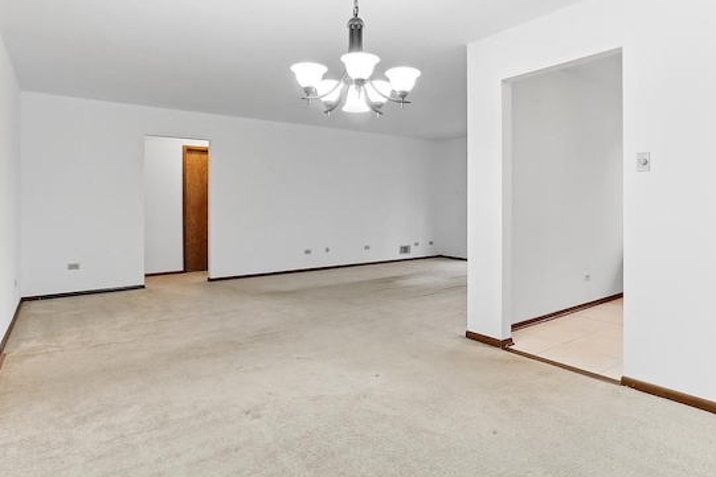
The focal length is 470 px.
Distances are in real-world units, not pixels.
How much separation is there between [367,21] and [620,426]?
10.1ft

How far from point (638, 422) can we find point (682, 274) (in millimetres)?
879

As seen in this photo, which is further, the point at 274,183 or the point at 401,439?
the point at 274,183

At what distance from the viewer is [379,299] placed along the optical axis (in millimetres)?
5726

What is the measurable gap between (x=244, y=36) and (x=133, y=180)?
3.54 m

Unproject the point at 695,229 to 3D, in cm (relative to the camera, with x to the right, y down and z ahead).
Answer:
(189, -5, 259)

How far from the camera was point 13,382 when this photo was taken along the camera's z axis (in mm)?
3103

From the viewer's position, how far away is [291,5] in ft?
10.7

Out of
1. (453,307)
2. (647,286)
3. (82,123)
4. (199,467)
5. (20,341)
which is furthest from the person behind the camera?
(82,123)

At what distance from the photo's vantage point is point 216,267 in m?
7.31

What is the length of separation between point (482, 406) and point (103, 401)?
217 centimetres

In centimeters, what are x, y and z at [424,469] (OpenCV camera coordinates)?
(28, 99, 202)

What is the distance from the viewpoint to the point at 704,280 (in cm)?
257

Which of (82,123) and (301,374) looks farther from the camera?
(82,123)

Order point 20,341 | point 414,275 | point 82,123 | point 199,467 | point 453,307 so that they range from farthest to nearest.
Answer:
point 414,275 > point 82,123 > point 453,307 > point 20,341 > point 199,467

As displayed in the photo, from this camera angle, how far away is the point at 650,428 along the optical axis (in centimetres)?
236

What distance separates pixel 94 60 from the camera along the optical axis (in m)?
4.52

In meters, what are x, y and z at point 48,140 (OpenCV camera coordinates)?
(-3.83, -1.21, 5.96)

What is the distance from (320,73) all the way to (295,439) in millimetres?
1990

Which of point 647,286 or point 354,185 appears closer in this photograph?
point 647,286

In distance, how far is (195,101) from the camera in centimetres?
623

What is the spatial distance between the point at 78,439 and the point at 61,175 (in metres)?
4.76

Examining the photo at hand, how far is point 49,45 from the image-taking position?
415 cm
